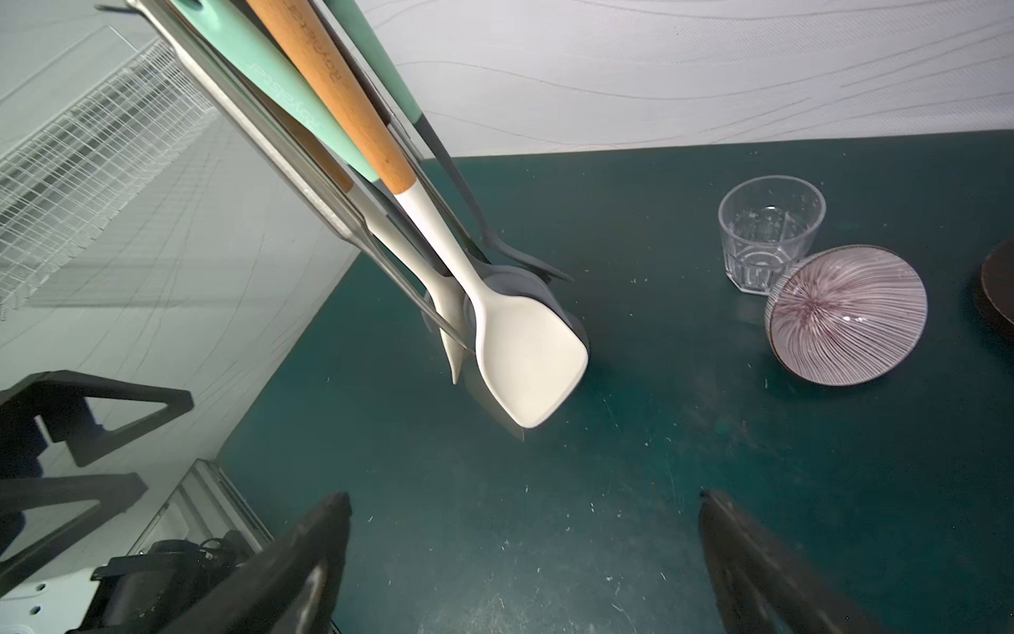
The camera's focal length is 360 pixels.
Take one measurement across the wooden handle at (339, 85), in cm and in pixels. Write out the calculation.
Physical size ≈ 1.9 cm
Opposite edges: (321, 99), (353, 75)
Size in pixels = √((353 - 321)² + (99 - 75)²) = 40 px
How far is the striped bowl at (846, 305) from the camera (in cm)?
29.1
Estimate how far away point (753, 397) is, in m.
0.341
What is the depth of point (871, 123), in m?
0.427
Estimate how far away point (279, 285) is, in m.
0.697
